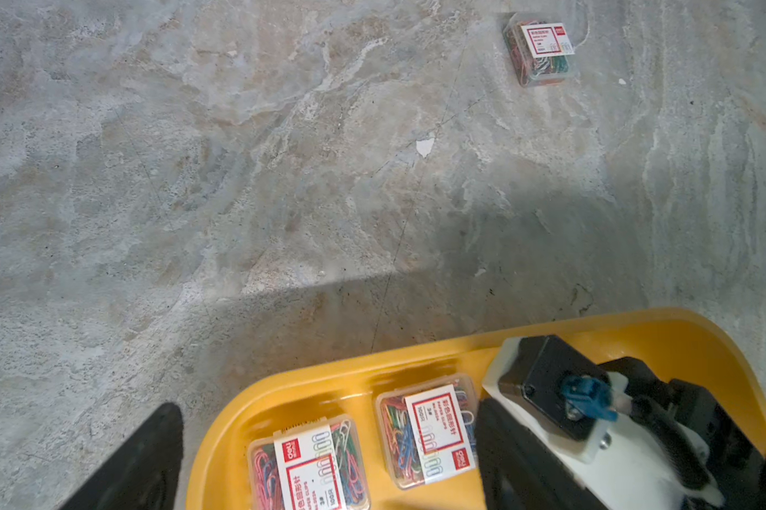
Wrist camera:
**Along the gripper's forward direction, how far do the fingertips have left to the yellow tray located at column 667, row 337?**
roughly 127 millimeters

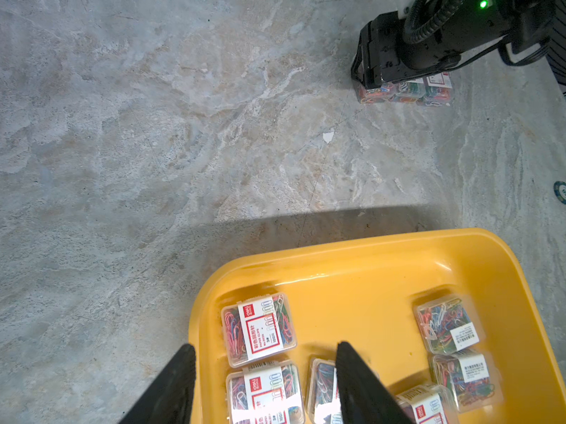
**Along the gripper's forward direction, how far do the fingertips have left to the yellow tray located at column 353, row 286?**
roughly 155 millimeters

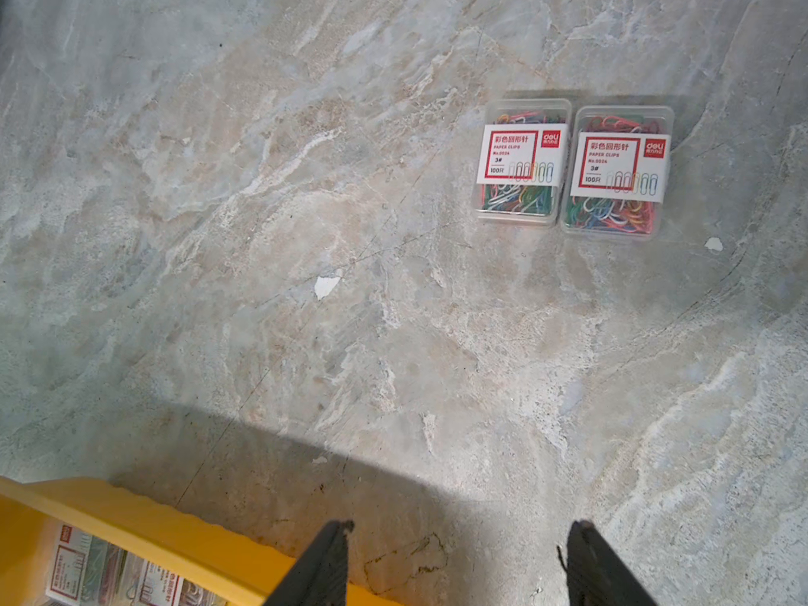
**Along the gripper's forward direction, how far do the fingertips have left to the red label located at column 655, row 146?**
roughly 169 millimeters

